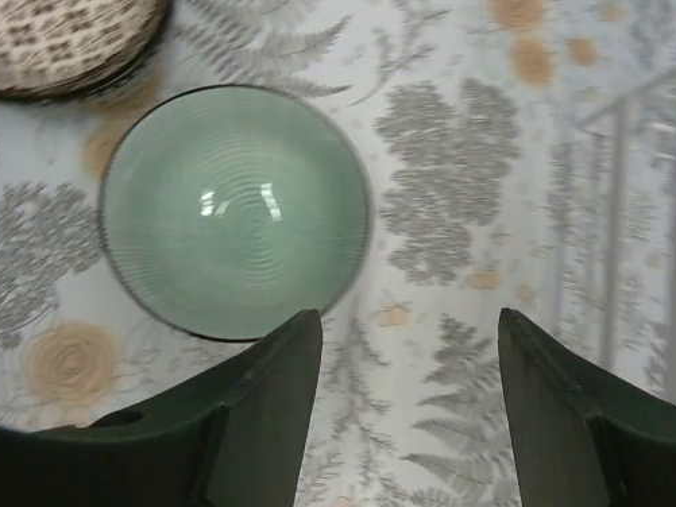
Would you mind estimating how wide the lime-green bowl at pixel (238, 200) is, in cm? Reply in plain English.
The lime-green bowl at pixel (238, 200) measures 11.2 centimetres across.
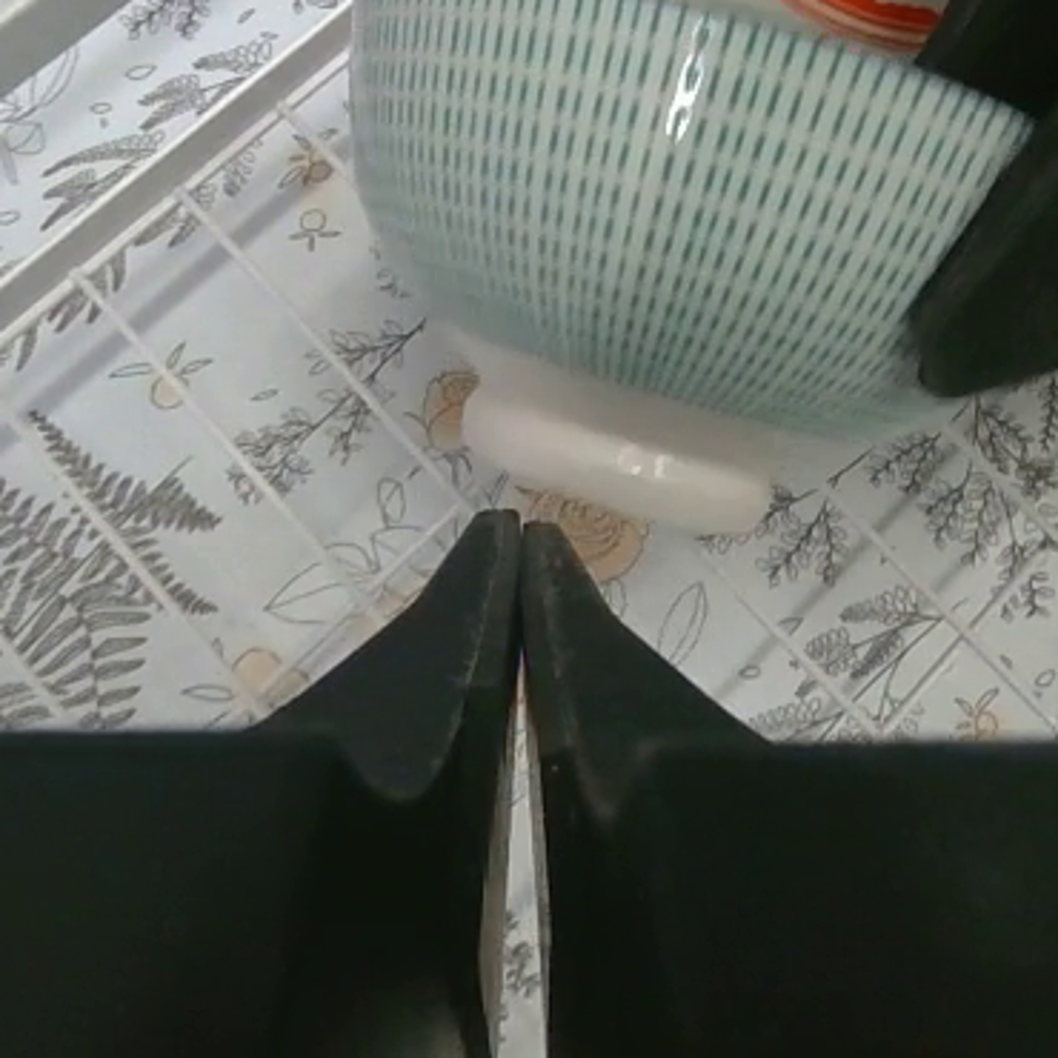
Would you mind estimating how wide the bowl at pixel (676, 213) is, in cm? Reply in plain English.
The bowl at pixel (676, 213) measures 6.6 centimetres across.
